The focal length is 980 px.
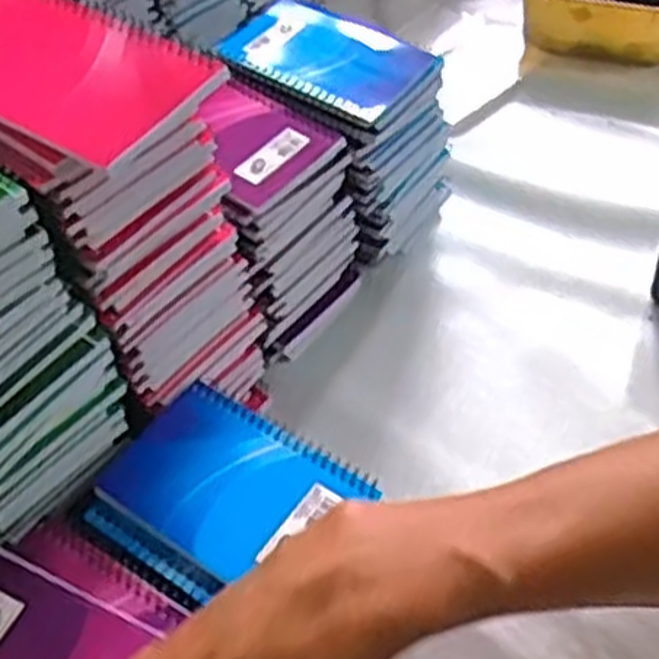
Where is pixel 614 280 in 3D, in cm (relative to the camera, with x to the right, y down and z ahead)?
(21.4, -3.6, 72.1)

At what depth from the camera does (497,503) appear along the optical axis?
311 mm

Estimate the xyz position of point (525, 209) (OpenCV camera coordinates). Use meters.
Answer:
(0.159, -0.097, 0.779)

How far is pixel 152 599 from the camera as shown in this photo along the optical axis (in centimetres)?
50.8

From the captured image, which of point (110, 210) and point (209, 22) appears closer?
point (110, 210)

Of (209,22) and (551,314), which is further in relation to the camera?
(209,22)

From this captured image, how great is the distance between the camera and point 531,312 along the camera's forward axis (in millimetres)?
707

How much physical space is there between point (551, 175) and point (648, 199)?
0.080 m

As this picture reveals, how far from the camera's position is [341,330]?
2.312 feet

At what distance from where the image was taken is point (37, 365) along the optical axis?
48.9cm

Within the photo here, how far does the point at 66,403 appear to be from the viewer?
516 millimetres

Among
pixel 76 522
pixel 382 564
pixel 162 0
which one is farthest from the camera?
pixel 162 0

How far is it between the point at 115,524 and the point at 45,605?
53mm

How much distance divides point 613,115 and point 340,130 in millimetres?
338

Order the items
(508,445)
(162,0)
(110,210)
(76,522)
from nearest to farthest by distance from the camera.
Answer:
(110,210) → (76,522) → (508,445) → (162,0)

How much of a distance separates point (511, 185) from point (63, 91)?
421mm

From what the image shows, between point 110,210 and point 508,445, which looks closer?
point 110,210

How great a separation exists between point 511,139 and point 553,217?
0.086 meters

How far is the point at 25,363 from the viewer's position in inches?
19.06

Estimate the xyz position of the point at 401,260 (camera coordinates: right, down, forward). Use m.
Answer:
(0.056, -0.054, 0.748)

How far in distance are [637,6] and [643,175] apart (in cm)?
17.3

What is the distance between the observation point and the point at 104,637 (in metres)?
0.492

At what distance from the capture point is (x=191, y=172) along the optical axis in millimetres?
516
